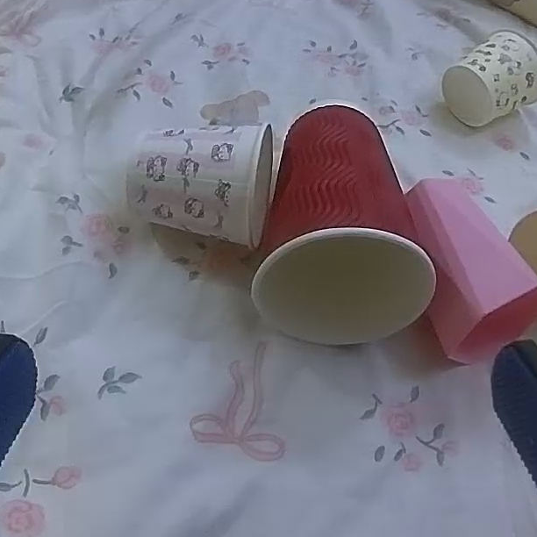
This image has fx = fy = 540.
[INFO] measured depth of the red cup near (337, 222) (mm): 234
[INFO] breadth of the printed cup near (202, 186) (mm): 78
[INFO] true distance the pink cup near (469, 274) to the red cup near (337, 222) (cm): 8.2
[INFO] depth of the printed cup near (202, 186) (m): 0.277
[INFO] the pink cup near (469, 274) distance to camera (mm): 258
